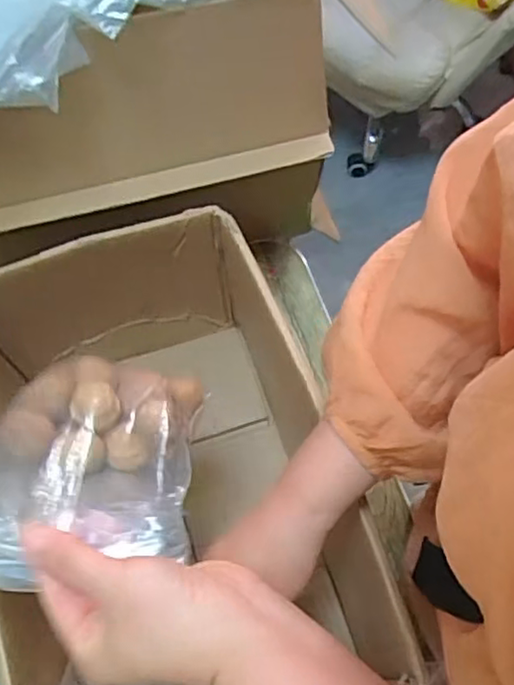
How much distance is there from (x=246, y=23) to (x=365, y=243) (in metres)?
1.17

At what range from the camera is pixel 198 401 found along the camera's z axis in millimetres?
457

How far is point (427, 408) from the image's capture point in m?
0.38

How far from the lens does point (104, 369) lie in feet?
1.45

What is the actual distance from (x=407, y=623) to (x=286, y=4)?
465mm

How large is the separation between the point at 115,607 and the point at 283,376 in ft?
1.21

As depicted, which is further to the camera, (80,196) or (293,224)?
(293,224)

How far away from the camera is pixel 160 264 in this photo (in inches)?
23.05

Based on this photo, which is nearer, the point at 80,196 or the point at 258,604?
the point at 258,604

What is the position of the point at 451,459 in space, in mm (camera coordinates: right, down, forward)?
(88, 54, 275)

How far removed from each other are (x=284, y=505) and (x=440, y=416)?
0.365 ft

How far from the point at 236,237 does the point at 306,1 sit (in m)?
0.18

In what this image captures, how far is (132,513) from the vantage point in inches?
13.64

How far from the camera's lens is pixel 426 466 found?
14.60 inches

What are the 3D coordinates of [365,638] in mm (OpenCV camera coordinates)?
(89, 243, 485)

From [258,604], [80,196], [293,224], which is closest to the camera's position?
[258,604]

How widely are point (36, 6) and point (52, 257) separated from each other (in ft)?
0.55

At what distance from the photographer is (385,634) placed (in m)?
0.47

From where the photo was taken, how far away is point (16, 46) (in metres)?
0.46

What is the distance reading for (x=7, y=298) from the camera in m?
0.55

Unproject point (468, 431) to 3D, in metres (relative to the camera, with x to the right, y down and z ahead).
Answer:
(0.091, 0.039, 0.263)

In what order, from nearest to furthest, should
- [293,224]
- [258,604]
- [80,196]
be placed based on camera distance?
[258,604]
[80,196]
[293,224]
